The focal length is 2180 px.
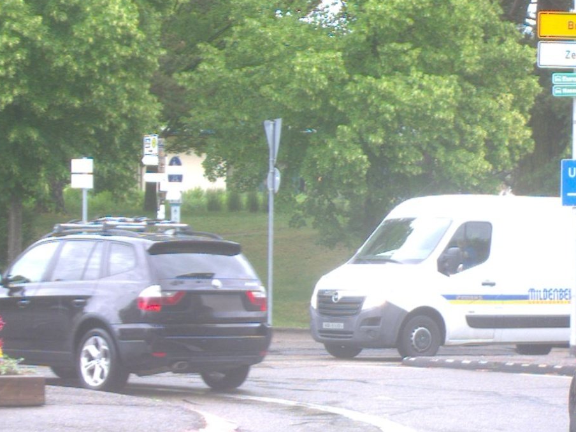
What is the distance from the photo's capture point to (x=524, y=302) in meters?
31.4

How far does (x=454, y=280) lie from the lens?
30.7 meters

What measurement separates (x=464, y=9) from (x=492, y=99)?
71.6 inches

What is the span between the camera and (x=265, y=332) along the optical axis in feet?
70.8

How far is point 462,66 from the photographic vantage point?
134 feet

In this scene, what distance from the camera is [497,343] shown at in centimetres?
3127

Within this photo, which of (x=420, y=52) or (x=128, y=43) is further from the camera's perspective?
(x=420, y=52)

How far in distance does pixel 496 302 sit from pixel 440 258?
108 centimetres

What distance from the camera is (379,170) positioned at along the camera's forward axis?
128 ft

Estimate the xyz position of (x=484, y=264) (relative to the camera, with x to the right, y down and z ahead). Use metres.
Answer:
(2.80, 0.69, 31.08)

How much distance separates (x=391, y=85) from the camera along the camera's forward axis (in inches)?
1566

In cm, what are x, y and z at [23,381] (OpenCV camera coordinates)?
(-214, 132, 1758)

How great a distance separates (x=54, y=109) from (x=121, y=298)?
15.3m

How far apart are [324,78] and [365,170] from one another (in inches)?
70.6

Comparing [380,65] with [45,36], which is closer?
[45,36]

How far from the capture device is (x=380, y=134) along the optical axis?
130 ft

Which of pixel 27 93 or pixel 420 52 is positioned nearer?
pixel 27 93

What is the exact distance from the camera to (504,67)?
42.1 metres

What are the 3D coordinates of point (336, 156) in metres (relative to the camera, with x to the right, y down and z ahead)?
(0.89, -1.08, 39.96)

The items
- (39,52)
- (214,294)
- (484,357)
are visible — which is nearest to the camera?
(214,294)

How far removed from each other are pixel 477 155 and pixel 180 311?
19.9 m

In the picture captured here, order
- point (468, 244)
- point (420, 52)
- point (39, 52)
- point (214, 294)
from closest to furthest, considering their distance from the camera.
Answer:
1. point (214, 294)
2. point (468, 244)
3. point (39, 52)
4. point (420, 52)

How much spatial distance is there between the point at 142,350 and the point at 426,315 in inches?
397
